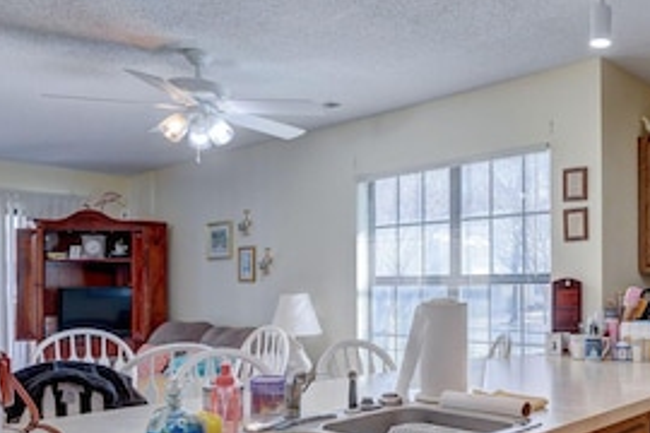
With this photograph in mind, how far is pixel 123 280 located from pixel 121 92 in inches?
119

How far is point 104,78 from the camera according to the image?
13.7ft

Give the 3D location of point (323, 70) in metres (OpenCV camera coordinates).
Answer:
(0.04, -0.77, 3.75)

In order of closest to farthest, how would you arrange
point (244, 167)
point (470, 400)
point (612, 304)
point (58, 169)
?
point (470, 400) < point (612, 304) < point (244, 167) < point (58, 169)

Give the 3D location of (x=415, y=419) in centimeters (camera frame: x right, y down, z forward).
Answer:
(26, 58, 180)

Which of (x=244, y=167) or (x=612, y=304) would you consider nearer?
(x=612, y=304)

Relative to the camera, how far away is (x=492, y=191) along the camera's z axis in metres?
3.80

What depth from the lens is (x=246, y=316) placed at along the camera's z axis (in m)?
5.78

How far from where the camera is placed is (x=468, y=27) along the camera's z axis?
9.89 feet

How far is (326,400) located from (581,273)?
69.7 inches

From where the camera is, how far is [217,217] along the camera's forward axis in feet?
20.2

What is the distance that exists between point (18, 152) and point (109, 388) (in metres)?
4.88

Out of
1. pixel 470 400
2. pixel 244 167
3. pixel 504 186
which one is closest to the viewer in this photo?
pixel 470 400

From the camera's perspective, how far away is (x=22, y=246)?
6.72m

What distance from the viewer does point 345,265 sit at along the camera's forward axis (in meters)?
4.75

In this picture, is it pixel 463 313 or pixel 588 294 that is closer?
pixel 463 313

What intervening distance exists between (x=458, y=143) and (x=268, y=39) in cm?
127

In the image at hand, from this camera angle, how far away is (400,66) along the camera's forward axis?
359cm

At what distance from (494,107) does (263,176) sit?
2.36 meters

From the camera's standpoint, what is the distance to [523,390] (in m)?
2.02

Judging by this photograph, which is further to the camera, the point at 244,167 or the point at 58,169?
the point at 58,169

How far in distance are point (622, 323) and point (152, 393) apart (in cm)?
209

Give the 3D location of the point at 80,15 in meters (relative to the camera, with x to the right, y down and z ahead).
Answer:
(-0.97, -0.83, 3.28)
